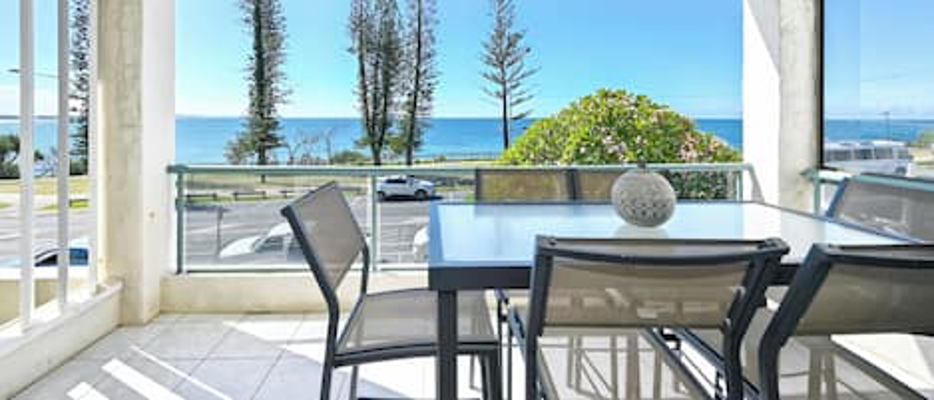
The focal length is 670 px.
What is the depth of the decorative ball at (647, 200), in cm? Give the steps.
Edges: (610, 196), (676, 196)
Actual size ≈ 21.6 cm
Size in the image = 676 - 610 = 66 px
Depth = focal length × actual size / size in the image = 670 × 21.6 / 66 = 219.3 cm
